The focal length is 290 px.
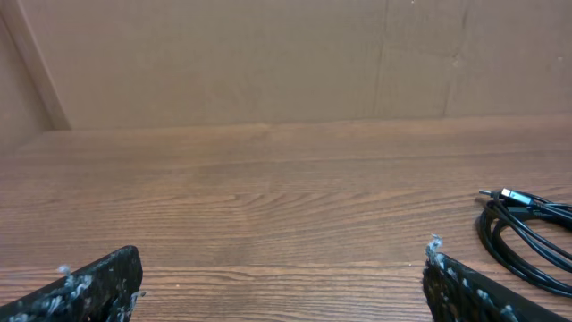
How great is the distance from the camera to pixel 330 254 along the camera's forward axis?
12.20 inches

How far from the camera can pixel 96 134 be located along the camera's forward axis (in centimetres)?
62.4

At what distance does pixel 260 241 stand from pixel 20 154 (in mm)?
544

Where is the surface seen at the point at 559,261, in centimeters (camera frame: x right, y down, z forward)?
(26.1, 9.6, 27.7)

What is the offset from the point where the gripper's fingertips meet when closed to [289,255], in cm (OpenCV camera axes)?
(0.3, 6.7, 21.6)

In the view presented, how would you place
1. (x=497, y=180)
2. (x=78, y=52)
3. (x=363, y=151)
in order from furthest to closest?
(x=78, y=52) > (x=363, y=151) > (x=497, y=180)

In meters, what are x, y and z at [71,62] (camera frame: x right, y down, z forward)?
(-0.434, -0.201, 0.581)

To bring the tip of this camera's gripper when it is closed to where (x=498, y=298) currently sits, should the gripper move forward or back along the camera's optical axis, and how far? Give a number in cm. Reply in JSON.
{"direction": "back", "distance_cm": 3.0}

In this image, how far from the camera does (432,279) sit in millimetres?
91

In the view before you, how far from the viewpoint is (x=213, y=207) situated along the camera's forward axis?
387 millimetres

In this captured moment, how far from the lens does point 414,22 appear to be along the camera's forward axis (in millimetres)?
527

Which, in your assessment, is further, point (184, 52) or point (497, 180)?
point (184, 52)

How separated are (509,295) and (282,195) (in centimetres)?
34.3

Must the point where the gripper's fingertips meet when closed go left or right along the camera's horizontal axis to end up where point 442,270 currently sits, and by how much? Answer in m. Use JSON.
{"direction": "right", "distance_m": 0.047}

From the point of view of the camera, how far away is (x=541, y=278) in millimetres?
263

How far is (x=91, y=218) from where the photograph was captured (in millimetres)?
380

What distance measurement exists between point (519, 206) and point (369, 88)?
13.46 inches

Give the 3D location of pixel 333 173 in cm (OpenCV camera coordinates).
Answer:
(7.1, 1.9, 44.2)

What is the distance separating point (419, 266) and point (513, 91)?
503 mm

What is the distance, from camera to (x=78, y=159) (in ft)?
1.72

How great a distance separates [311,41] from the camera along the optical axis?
54.9 cm

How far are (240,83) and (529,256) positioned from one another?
521mm

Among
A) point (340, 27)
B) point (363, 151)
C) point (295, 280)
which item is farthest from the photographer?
point (340, 27)

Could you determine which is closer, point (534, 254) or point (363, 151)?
point (534, 254)

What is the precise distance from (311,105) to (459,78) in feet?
0.98

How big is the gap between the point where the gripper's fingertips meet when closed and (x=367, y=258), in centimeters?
23.4

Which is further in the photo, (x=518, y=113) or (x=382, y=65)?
(x=518, y=113)
